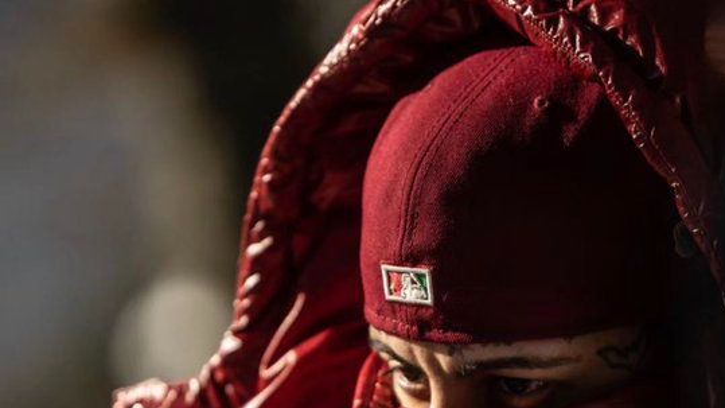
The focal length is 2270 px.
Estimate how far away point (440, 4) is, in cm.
151.6
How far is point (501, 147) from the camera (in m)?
1.420
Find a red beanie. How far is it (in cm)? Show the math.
Pixel: (511, 209)
Edges: (363, 193), (670, 225)
Size in pixels = sqrt((670 - 363)^2 + (225 - 193)^2) = 309 px
Real size ≈ 19.5 cm
Distance = focal length * real size / size in pixels = 2270 * 19.5 / 309 = 143.3 cm
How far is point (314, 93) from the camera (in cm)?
161.0
